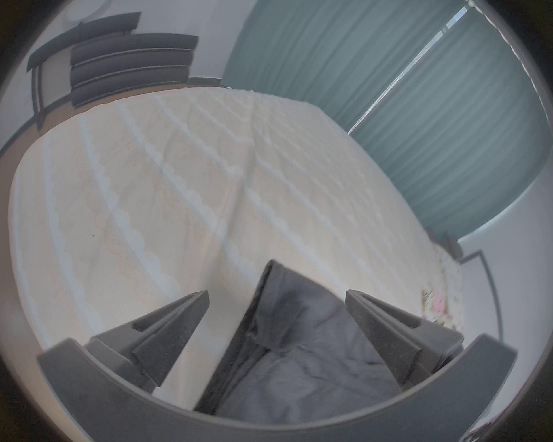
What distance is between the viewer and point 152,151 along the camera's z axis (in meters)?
0.16

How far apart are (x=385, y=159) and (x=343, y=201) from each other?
1299mm

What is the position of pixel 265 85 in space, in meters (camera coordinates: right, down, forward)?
(-0.121, -1.572, 1.361)

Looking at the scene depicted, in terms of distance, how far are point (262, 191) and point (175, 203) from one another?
121 millimetres

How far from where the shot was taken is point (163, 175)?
15.4cm

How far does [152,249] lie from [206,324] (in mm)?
85

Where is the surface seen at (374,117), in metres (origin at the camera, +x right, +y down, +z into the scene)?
(0.868, -0.910, 1.002)

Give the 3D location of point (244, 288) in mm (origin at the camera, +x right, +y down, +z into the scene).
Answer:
(-33, 69, 144)

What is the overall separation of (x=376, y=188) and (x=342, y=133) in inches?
19.77

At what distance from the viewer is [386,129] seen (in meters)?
1.00

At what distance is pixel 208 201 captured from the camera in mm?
170

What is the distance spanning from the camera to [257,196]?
21.1 cm

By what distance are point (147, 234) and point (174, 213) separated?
0.118 ft

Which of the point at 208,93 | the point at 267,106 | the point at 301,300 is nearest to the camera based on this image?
the point at 301,300

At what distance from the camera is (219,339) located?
109 millimetres

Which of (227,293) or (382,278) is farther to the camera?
(382,278)

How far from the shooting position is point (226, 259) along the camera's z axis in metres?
0.15

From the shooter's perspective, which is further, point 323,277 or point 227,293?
point 323,277

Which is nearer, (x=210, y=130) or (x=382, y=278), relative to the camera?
(x=210, y=130)

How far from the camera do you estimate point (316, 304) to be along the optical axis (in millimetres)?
162

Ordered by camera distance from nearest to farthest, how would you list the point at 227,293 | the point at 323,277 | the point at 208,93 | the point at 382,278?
the point at 227,293
the point at 323,277
the point at 382,278
the point at 208,93

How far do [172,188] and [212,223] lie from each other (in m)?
0.07

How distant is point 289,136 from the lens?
37.4 cm
